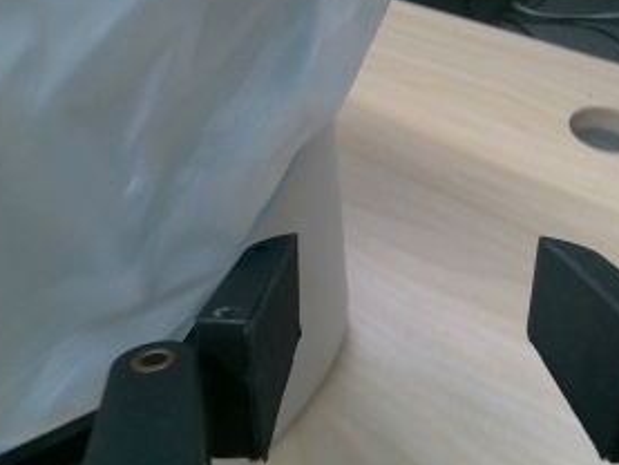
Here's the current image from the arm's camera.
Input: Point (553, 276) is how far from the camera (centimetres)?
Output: Point (553, 276) sits about 8.9 cm away.
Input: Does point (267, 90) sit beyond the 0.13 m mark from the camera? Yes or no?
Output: no
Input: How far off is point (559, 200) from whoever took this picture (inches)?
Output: 10.5 in.
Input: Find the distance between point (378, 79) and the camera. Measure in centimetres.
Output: Maybe 36.5 cm.
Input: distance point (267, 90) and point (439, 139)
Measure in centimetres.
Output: About 23.7 cm, straight-line.
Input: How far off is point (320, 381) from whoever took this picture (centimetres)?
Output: 21.5 cm from the camera.
